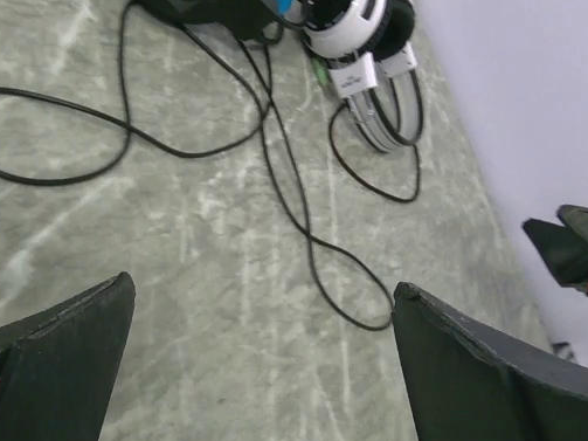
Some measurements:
Estimate how far from the lens the white headphones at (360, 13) is. The white headphones sit about 444 millimetres away.
Please report the left/right offset of the white headphones from the gripper. 79 millimetres to the right, more or less.
